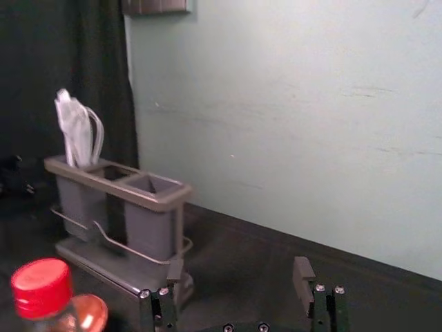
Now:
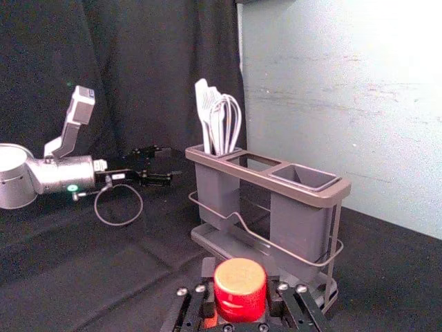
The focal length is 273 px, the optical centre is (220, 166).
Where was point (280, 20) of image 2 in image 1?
[166, 38]
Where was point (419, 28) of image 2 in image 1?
[273, 61]
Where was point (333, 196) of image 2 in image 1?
[172, 201]
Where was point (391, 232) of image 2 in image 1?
[248, 230]
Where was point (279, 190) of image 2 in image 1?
[129, 198]
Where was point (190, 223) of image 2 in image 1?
[60, 237]
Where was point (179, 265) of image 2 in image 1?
hidden
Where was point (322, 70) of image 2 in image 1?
[204, 88]
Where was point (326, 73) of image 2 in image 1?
[207, 91]
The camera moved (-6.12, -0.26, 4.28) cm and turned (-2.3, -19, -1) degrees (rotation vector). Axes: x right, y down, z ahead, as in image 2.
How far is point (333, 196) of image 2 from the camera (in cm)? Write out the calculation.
In image 1: (172, 201)
Lens distortion: small
Corrected for the turn = (172, 201) rotated by (2.3, 19, 1) degrees = (263, 190)
Disparity in x = 263 - 333 = -70 px
Pixels from centre = 263 - 220 = 43 px
Depth = (focal length * move right - pixels from centre * move ahead) / disparity = (273 * (-6.12) - 43 * 4.28) / (-70) = (-1670.76 - 184.04) / (-70) = -1854.8 / (-70) = 26.5 cm
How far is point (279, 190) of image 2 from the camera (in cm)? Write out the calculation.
In image 1: (129, 198)
Lens distortion: small
Corrected for the turn = (129, 198) rotated by (2.3, 19, 1) degrees = (222, 185)
Disparity in x = 222 - 279 = -57 px
Pixels from centre = 222 - 220 = 2 px
Depth = (focal length * move right - pixels from centre * move ahead) / disparity = (273 * (-6.12) - 2 * 4.28) / (-57) = (-1670.76 - 8.56) / (-57) = -1679.32 / (-57) = 29.5 cm
